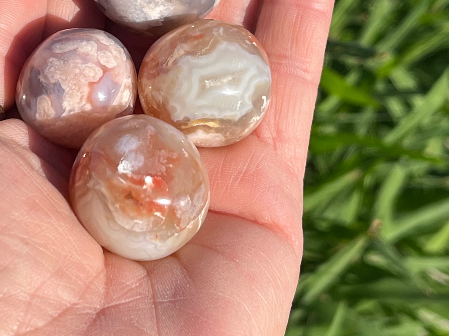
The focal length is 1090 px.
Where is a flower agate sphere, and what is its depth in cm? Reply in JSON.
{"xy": [140, 187], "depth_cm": 22.1}
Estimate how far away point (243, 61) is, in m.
0.239
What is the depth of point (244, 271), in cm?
22.2
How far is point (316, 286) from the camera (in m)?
0.263
